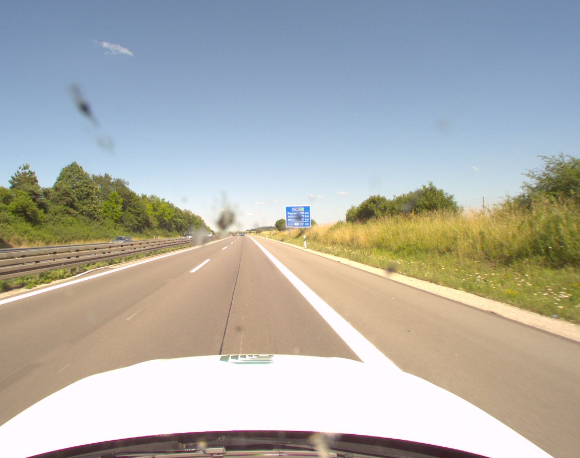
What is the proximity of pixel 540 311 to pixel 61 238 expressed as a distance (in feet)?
158

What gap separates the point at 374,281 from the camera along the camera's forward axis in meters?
9.86

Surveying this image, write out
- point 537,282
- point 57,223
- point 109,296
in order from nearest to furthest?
point 109,296, point 537,282, point 57,223

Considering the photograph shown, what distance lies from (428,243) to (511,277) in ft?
16.7

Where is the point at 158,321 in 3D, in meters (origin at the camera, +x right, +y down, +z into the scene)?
(-2.26, 1.56, 5.34)

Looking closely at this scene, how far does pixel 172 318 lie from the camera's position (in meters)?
5.66

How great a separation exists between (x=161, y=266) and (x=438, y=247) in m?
11.9

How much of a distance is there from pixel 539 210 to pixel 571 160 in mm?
2889

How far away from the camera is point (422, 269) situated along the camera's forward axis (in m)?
11.2

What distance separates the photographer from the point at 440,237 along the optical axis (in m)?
14.5

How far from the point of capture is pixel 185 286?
9.03 meters

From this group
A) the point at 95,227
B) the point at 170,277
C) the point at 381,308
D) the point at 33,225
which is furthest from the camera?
the point at 95,227

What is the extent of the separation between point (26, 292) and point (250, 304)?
636 cm

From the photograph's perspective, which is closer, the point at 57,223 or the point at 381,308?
the point at 381,308

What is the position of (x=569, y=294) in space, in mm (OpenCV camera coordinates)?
(5718, 1354, 7841)

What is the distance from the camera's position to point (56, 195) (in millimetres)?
47474

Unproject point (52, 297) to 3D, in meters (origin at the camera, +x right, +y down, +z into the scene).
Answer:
(-5.94, 1.69, 7.47)

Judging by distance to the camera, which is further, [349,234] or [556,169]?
[349,234]

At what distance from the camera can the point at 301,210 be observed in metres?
47.2

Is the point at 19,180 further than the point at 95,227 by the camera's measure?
No

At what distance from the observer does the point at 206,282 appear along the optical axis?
9774 mm

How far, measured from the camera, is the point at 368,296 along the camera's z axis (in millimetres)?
7742

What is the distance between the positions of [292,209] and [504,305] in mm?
40208
